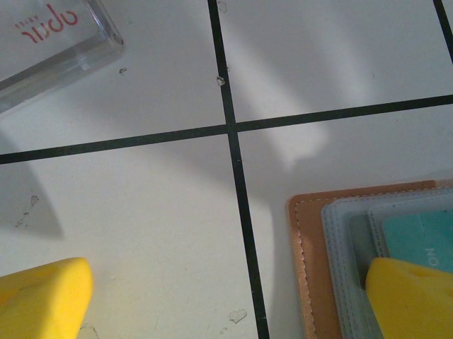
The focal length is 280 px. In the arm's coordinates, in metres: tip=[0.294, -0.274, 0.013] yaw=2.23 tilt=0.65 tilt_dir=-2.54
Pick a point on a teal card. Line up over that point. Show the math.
Teal card: pixel (425, 236)
Going straight down, the gripper lands at: (228, 268)
Error right in the image: about 0.066 m
Error up in the image: about 0.012 m
Image right, in the arm's axes = (cos(yaw), sin(yaw)) = (cos(2.23), sin(2.23)) = (-0.612, 0.790)
Image up, in the arm's axes = (-sin(yaw), cos(yaw)) = (-0.790, -0.612)
Move = error right * image right + error up * image up = 0.066 * (-0.612, 0.790) + 0.012 * (-0.790, -0.612) = (-0.050, 0.045) m
New position = tip + move = (0.294, -0.274) + (-0.050, 0.045) = (0.244, -0.229) m
Distance to move = sqrt((-0.050)^2 + 0.045^2) = 0.067 m
Lined up before the move (within 0.02 m)? 0.067 >= 0.02, so no
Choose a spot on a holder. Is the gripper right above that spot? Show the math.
Holder: pixel (308, 268)
Going straight down, the gripper lands at: (228, 268)
Error right in the image: about 0.029 m
Error up in the image: about 0.000 m
Image right, in the arm's axes = (cos(yaw), sin(yaw)) = (cos(2.23), sin(2.23)) = (-0.612, 0.790)
Image up, in the arm's axes = (-sin(yaw), cos(yaw)) = (-0.790, -0.612)
Move = error right * image right + error up * image up = 0.029 * (-0.612, 0.790) + 0.000 * (-0.790, -0.612) = (-0.018, 0.023) m
New position = tip + move = (0.294, -0.274) + (-0.018, 0.023) = (0.276, -0.251) m
Distance to move = sqrt((-0.018)^2 + 0.023^2) = 0.029 m
Lined up (within 0.02 m)? 0.029 >= 0.02, so no
